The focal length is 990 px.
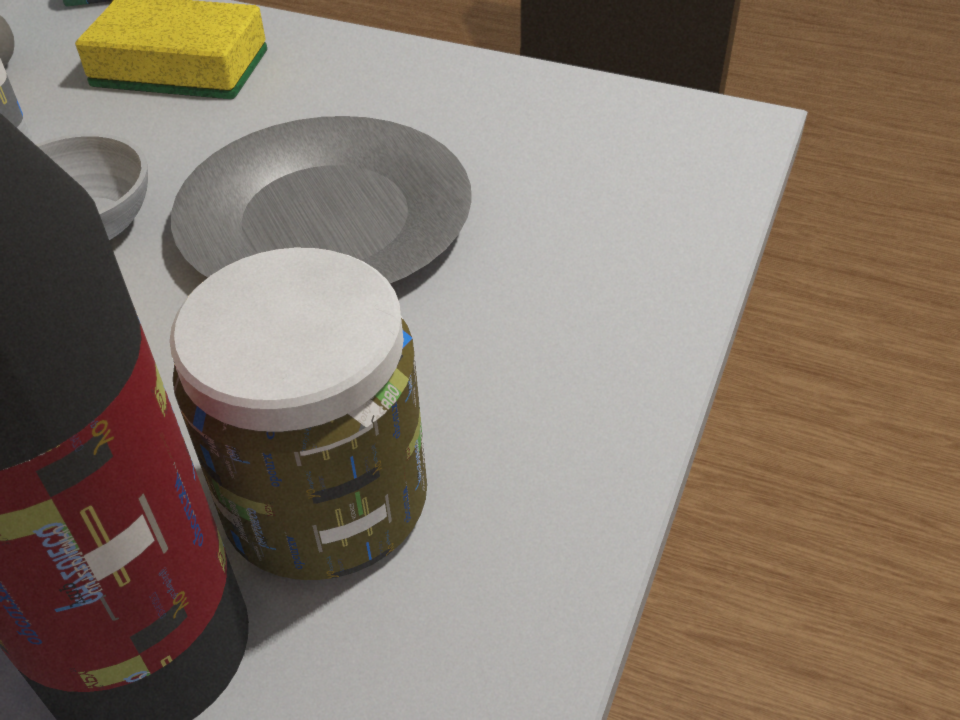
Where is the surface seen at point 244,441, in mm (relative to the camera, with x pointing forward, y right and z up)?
(320, -76, -26)

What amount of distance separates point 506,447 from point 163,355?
0.171 m

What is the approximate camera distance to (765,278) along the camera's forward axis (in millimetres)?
1568

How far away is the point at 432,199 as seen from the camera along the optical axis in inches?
20.85

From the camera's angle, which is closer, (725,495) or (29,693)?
(29,693)

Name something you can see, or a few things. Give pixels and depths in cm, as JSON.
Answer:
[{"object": "plate", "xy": [325, 196], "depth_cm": 54.4}, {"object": "jar", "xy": [303, 410], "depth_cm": 31.1}]

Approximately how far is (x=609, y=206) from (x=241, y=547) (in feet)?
0.907

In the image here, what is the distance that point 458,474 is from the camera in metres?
0.416

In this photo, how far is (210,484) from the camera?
0.358 m

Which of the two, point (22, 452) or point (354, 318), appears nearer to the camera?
point (22, 452)

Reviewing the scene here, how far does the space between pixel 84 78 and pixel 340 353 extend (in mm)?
425

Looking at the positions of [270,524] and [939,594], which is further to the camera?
[939,594]

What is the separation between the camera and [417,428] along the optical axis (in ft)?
1.199

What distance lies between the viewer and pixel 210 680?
1.118 ft

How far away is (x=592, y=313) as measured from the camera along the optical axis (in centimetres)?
48.1

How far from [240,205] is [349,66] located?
160 mm

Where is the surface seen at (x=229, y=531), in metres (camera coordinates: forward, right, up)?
(0.376, -0.095, -0.065)

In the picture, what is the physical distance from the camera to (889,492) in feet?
4.197
